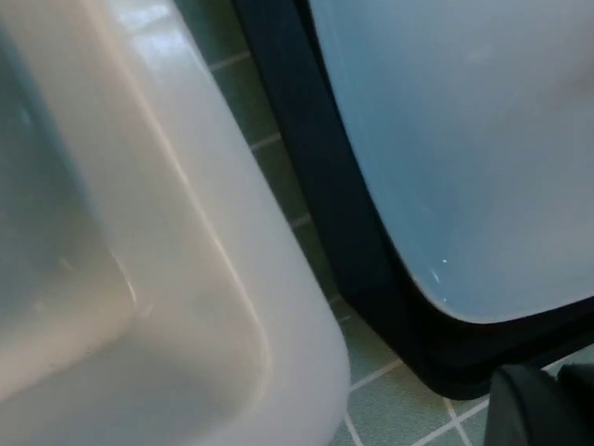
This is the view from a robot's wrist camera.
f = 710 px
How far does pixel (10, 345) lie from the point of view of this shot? 28.2 cm
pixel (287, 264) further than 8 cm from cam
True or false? True
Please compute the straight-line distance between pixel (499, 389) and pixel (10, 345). 22.5 cm
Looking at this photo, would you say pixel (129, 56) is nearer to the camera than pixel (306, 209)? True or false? True
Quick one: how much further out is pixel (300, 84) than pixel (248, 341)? 13.0 cm
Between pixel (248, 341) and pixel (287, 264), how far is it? 2.1 cm
